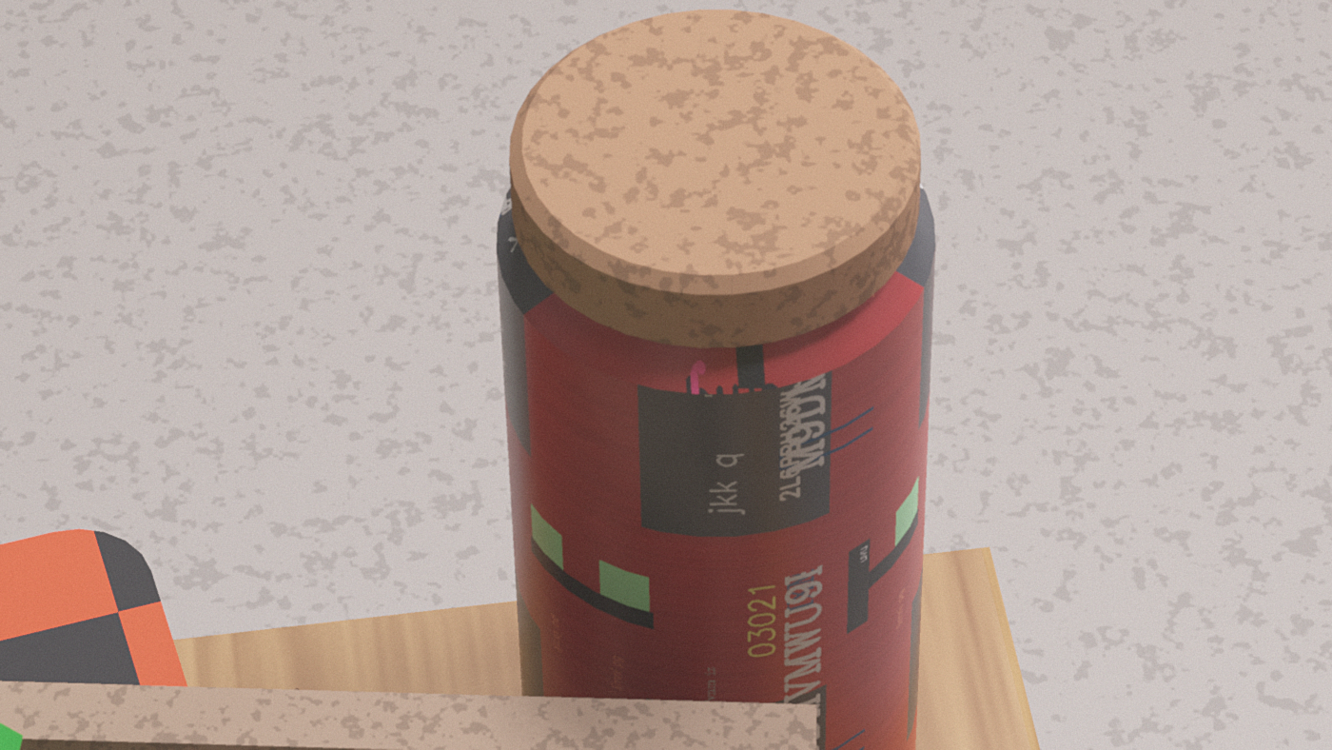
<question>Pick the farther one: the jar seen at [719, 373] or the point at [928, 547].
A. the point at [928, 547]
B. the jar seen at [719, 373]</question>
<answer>A. the point at [928, 547]</answer>
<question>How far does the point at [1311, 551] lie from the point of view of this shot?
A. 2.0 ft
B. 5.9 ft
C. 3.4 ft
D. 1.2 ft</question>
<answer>B. 5.9 ft</answer>
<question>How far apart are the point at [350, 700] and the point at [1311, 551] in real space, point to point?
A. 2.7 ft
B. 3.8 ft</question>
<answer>B. 3.8 ft</answer>
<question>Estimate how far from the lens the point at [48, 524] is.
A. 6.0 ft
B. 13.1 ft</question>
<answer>A. 6.0 ft</answer>
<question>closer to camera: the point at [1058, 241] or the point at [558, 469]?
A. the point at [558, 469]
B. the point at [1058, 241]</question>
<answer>A. the point at [558, 469]</answer>
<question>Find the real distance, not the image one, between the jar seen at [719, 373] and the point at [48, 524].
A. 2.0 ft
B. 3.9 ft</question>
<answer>B. 3.9 ft</answer>
